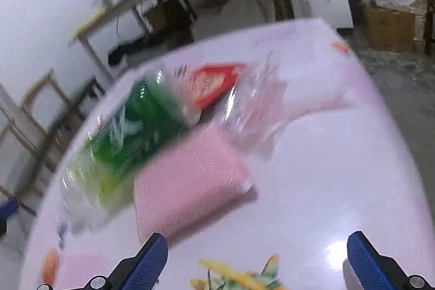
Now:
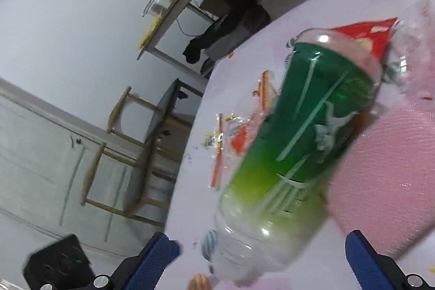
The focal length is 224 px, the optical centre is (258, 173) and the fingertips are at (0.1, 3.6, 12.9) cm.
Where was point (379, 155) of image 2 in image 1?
[177, 163]
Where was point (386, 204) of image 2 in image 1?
[165, 197]
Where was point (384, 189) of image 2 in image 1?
[166, 186]
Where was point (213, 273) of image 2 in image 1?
[61, 247]
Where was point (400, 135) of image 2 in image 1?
[195, 151]
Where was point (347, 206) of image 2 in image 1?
[142, 194]
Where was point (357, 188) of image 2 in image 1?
[151, 183]
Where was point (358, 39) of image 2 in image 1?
[214, 76]
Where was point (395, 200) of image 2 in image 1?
[172, 196]
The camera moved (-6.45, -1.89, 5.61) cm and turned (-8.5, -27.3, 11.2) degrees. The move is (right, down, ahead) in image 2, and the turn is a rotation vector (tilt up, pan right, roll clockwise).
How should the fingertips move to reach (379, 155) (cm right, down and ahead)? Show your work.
Same point in image 1: (177, 163)
Lens distortion: too large to triangulate
Estimated depth ≈ 13.4 cm
Right of the camera ≈ 8.2 cm
Down from the camera ≈ -1.2 cm
Offset = (right, down, depth) − fingertips = (8.2, -1.2, 13.4) − (0.1, 3.6, 12.9) = (8.1, -4.8, 0.5) cm
Would the fingertips close on that exact spot? no
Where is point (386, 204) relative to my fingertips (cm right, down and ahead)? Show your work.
Same point in image 1: (165, 197)
Lens distortion: too large to triangulate
Estimated depth ≈ 11.9 cm
Right of the camera ≈ 7.8 cm
Down from the camera ≈ 1.9 cm
Offset = (right, down, depth) − fingertips = (7.8, 1.9, 11.9) − (0.1, 3.6, 12.9) = (7.7, -1.7, -1.0) cm
Would the fingertips close on that exact spot? no
